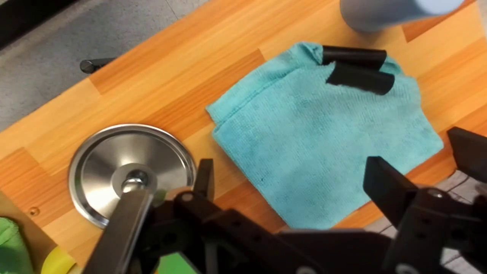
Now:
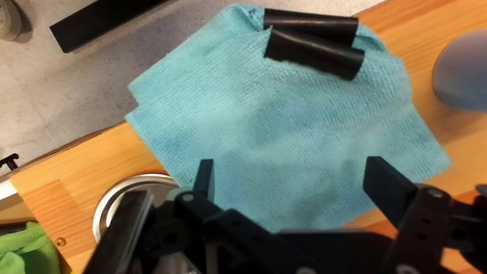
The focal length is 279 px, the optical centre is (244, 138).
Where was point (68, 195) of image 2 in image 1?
[34, 162]
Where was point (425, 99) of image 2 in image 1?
[341, 26]
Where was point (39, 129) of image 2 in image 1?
out of view
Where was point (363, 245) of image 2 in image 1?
on the gripper
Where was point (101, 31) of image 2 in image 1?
[27, 27]
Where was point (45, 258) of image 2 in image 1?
[13, 252]
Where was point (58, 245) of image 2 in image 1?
[32, 214]
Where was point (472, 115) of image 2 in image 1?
[377, 36]
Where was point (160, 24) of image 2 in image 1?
[92, 14]
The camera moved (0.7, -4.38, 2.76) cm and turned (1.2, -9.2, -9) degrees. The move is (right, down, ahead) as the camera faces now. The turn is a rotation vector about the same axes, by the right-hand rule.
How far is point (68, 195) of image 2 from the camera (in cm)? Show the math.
Match in image 1: (34, 162)
Lens distortion: small
Corrected for the turn = (34, 162) rotated by (-1.2, 9.2, 9) degrees = (95, 139)
Disparity in y = 139 − 195 = -56 px
Pixels from centre = 139 − 138 = 1 px
Depth = (focal length × move down − pixels from centre × move ahead) ÷ disparity = (279 × (-4.38) − 1 × 2.76) ÷ (-56) = (-1222.02 − 2.76) ÷ (-56) = -1224.78 ÷ (-56) = 21.9 cm
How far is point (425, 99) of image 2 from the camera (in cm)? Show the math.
Match in image 1: (341, 26)
Lens distortion: small
Corrected for the turn = (341, 26) rotated by (-1.2, 9.2, 9) degrees = (411, 46)
Disparity in y = 46 − 99 = -53 px
Pixels from centre = 46 − 138 = -92 px
Depth = (focal length × move down − pixels from centre × move ahead) ÷ disparity = (279 × (-4.38) − (-92) × 2.76) ÷ (-53) = (-1222.02 − (-253.92)) ÷ (-53) = -968.1 ÷ (-53) = 18.3 cm
